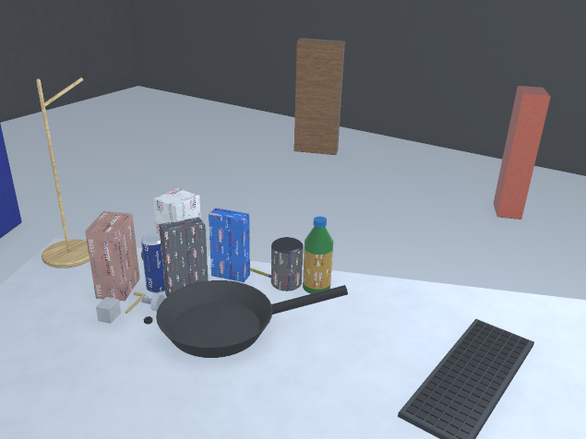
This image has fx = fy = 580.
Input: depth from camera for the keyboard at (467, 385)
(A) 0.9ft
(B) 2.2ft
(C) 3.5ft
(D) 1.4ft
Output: (C) 3.5ft
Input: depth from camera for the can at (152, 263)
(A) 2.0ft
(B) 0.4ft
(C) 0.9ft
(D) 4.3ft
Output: (D) 4.3ft
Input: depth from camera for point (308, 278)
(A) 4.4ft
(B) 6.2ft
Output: (A) 4.4ft
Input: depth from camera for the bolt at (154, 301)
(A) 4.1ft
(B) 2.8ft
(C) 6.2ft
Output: (A) 4.1ft
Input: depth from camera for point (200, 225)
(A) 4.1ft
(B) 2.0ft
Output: (A) 4.1ft
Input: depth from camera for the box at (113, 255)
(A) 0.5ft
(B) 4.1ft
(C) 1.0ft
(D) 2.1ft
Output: (B) 4.1ft
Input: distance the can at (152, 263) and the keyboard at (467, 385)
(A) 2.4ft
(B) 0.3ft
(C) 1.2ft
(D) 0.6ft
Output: (A) 2.4ft
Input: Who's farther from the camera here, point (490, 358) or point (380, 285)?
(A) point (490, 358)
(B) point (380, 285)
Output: (B) point (380, 285)
